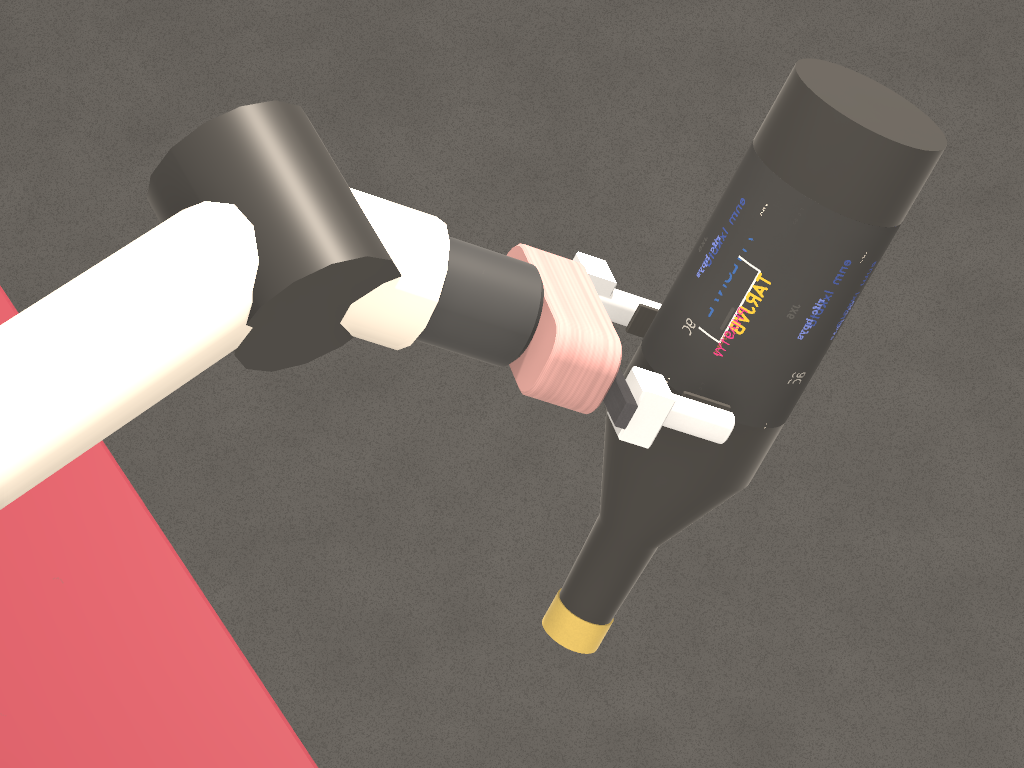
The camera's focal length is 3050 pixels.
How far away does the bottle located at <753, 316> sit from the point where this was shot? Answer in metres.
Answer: 1.4 meters
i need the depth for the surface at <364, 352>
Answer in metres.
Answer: 2.7 meters
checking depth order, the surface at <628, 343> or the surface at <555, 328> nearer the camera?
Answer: the surface at <555, 328>
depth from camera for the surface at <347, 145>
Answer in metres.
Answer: 2.7 meters
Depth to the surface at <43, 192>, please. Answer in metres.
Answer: 2.7 meters
